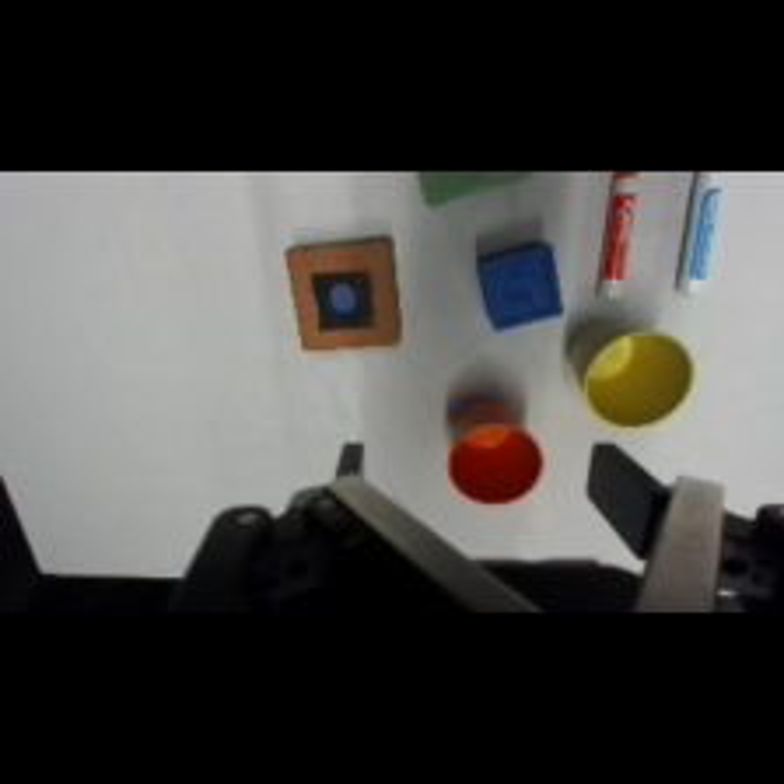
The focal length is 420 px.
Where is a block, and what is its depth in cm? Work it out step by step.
Location: (519, 288)
Endpoints: (483, 294), (554, 276)
Size in the image = √((554 - 483)² + (294 - 276)²) = 73 px
Physical size ≈ 5.7 cm
Depth = focal length × physical size / size in the image = 420 × 5.7 / 73 = 32.8 cm
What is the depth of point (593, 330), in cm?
37.7
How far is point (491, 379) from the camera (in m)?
0.423
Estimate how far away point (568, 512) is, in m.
0.468
